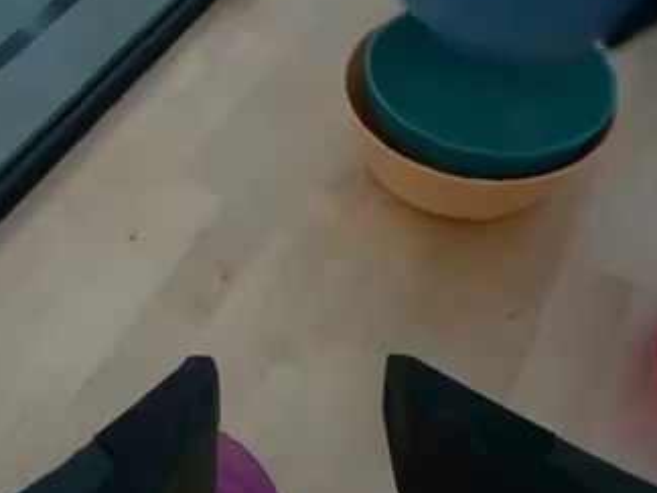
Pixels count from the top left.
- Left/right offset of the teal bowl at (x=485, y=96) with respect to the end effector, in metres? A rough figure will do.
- right 0.14 metres
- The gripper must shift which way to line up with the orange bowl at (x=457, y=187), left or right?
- right
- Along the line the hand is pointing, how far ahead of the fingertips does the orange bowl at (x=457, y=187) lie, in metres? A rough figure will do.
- 0.29 metres
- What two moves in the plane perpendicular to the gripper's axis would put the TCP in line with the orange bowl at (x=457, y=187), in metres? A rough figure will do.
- right 0.11 metres / down 0.03 metres
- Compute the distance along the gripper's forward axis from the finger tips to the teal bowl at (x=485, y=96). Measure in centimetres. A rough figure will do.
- 33 centimetres
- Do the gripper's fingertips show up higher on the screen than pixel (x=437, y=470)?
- yes
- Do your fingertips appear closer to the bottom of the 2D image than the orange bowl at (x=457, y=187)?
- yes
